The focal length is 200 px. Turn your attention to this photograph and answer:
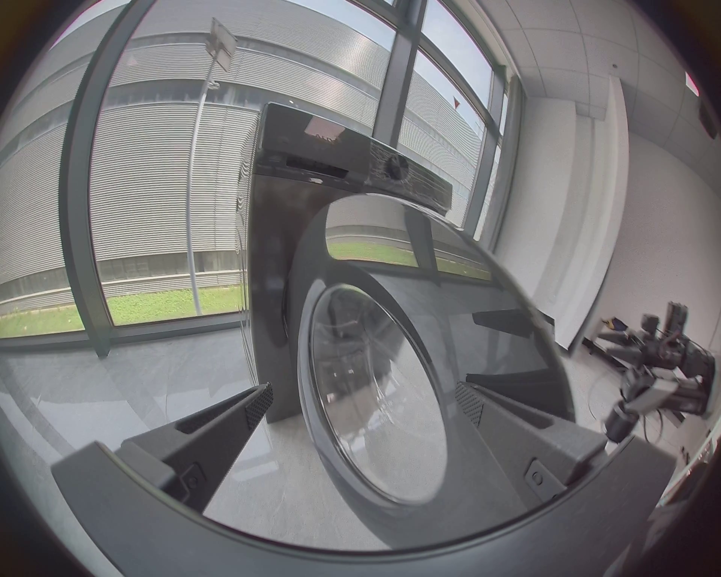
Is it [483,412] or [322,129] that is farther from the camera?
[322,129]

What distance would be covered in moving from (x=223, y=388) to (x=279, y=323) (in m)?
0.508

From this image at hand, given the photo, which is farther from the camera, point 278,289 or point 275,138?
point 278,289

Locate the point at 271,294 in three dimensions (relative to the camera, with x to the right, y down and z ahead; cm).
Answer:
(-17.0, 1.2, 35.9)

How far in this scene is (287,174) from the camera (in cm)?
28.0

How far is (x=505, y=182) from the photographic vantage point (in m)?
1.725

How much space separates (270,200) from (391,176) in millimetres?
262

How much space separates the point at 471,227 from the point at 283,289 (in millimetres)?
2214

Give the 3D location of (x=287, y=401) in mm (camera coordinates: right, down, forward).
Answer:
(-218, 344, 523)

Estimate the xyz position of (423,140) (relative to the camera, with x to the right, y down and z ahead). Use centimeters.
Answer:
(44.1, -100.9, 110.4)

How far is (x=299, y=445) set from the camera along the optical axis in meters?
0.502

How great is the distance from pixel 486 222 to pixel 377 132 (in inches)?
67.87

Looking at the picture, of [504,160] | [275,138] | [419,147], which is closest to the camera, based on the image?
[275,138]

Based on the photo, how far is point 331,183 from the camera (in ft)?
1.084

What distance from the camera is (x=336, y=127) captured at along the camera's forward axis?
0.946 feet

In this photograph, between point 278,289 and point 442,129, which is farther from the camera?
point 442,129

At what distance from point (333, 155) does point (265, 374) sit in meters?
0.500

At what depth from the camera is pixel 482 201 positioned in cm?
184.6

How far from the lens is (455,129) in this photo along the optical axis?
1.254 metres

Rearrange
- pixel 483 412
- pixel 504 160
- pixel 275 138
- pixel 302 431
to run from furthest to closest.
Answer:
pixel 504 160 → pixel 302 431 → pixel 275 138 → pixel 483 412

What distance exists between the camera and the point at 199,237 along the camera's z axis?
0.714 m

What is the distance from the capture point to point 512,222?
1927 millimetres

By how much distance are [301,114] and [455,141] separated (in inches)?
67.23
